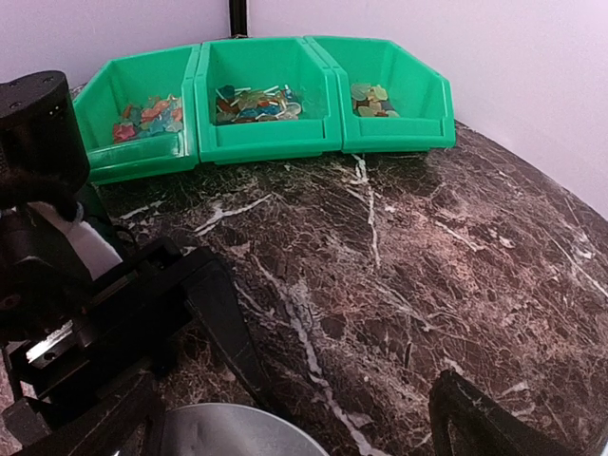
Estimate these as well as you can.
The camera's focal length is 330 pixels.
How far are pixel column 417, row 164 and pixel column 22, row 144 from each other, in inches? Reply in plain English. From pixel column 417, row 164 to pixel column 22, row 144 it is 12.5in.
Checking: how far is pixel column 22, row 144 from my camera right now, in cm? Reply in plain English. In this image, the depth of pixel column 22, row 144 is roughly 10.4cm.
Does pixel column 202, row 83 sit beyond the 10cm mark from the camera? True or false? True
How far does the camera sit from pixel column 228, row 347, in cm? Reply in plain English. The camera is separated from pixel column 228, row 347 by 11.6cm.
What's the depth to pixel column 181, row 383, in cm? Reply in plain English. The camera sees pixel column 181, row 383 at a depth of 16.3cm.
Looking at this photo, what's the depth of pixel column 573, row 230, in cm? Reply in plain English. The distance from the camera to pixel column 573, row 230 is 25.6cm.
